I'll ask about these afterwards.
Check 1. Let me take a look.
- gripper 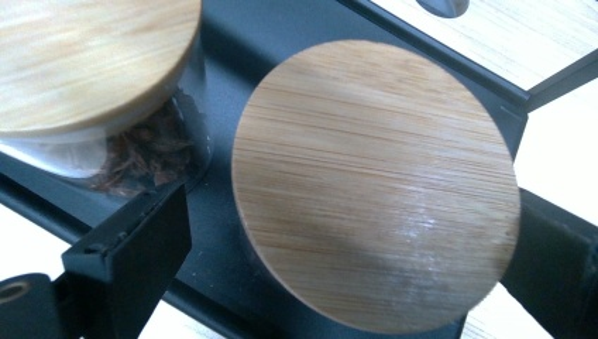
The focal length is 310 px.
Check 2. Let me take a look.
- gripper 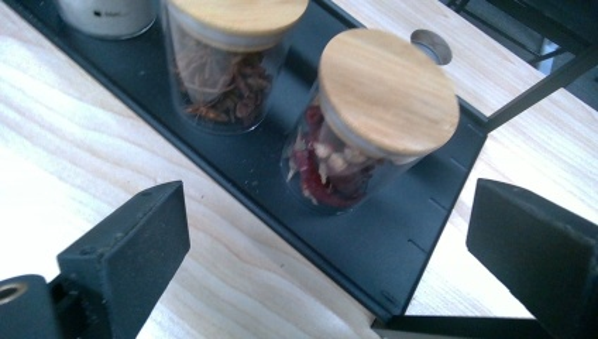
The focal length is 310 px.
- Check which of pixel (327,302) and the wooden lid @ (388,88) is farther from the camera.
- Probably pixel (327,302).
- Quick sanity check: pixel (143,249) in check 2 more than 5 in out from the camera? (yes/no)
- No.
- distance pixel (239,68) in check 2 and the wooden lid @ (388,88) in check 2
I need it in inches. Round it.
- That's roughly 3 in.
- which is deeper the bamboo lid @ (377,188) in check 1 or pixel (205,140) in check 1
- Pixel (205,140) in check 1 is further.
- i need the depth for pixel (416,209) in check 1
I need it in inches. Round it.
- The depth is 3 in.
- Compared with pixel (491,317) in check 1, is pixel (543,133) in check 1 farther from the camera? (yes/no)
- Yes.
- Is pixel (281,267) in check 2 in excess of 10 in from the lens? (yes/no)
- No.
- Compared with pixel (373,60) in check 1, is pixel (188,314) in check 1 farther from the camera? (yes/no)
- Yes.
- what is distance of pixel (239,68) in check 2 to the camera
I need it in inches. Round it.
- Close to 6 in.
